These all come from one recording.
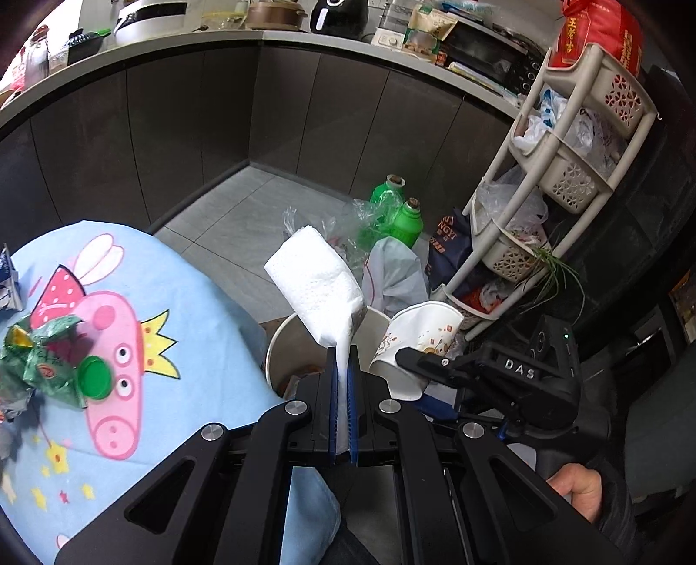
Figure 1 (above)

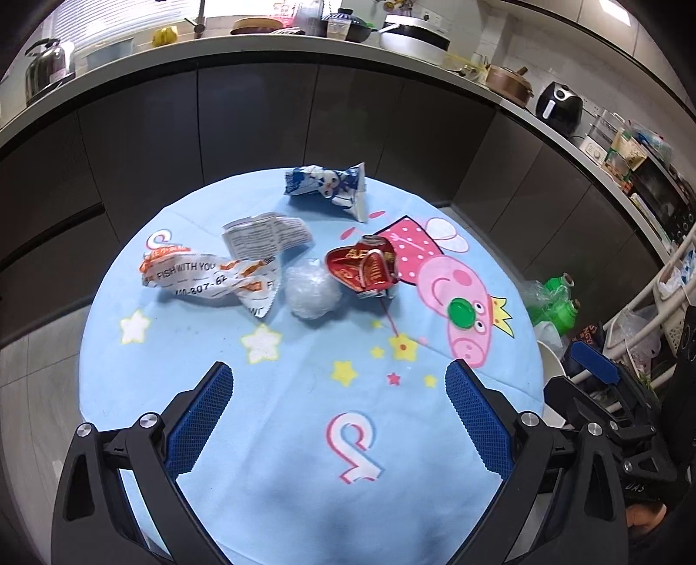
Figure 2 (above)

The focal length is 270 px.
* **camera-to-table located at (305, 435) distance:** 19.0 cm.
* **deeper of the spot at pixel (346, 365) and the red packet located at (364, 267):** The red packet located at (364, 267).
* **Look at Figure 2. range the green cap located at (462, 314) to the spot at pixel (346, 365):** 15.3 cm.
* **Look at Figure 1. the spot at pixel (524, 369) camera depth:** 13.1 cm.
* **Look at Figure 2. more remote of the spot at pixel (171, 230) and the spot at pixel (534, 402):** The spot at pixel (171, 230).
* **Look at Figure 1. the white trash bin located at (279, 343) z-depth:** 32.5 cm.
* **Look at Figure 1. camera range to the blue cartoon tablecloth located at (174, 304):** 20.0 cm.
